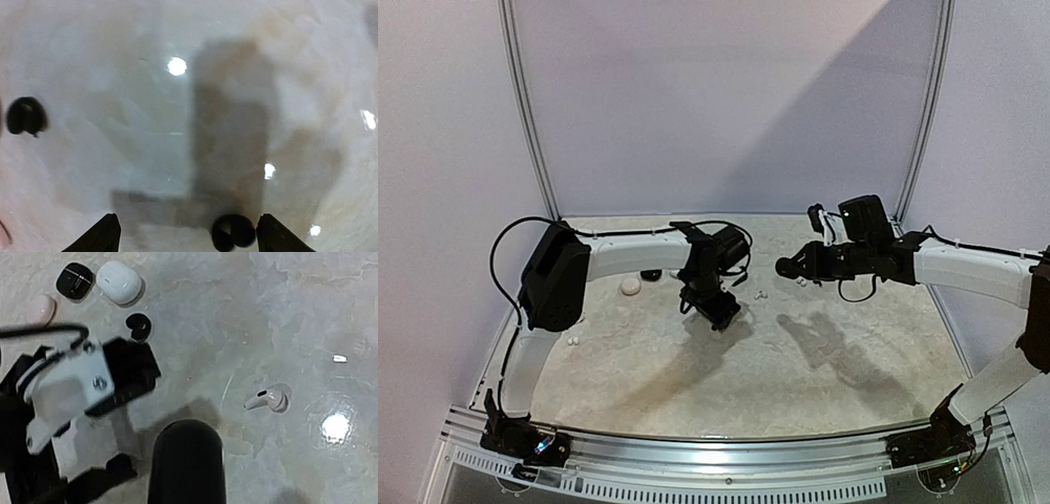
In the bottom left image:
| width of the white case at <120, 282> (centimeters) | 3.9 |
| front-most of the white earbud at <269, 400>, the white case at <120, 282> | white earbud |
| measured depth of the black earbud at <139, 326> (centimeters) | 34.3 |
